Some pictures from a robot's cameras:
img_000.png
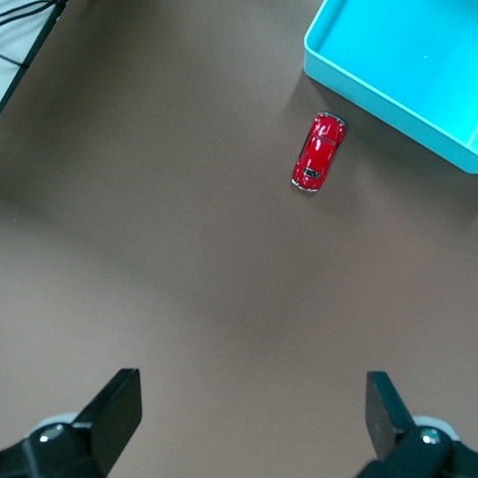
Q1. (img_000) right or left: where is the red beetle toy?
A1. Right

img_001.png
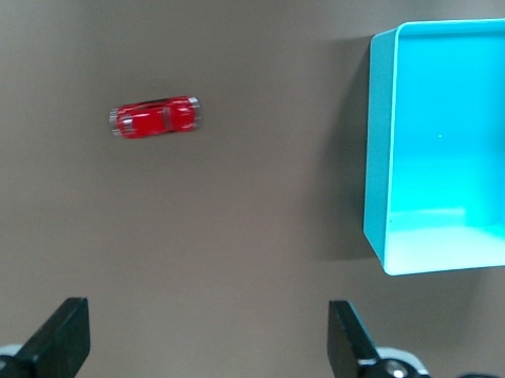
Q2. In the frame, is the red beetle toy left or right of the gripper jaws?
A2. Left

